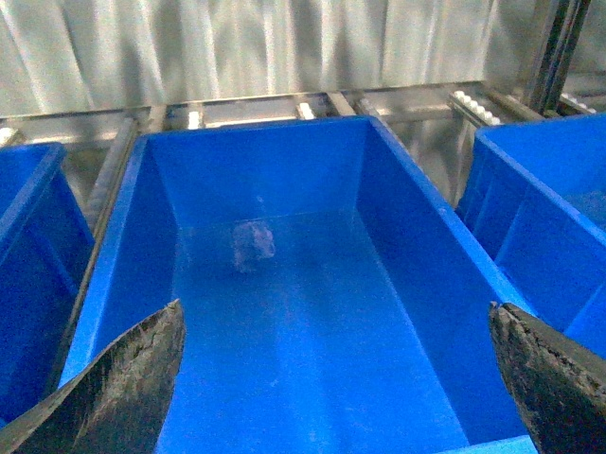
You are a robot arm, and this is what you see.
| camera-to-pixel (x=134, y=363) distance | 8 cm. |
| range to pixel (x=329, y=341) | 48 cm. |
| pixel (x=502, y=173) distance from lens | 51 cm. |
| pixel (x=375, y=154) distance from viewpoint | 60 cm. |
| closest to lens, pixel (x=372, y=331) or pixel (x=447, y=403) | Pixel (x=447, y=403). |
| 3D distance between pixel (x=150, y=325) and pixel (x=329, y=341) | 42 cm. |
| real distance pixel (x=502, y=173) to pixel (x=447, y=403) | 31 cm. |
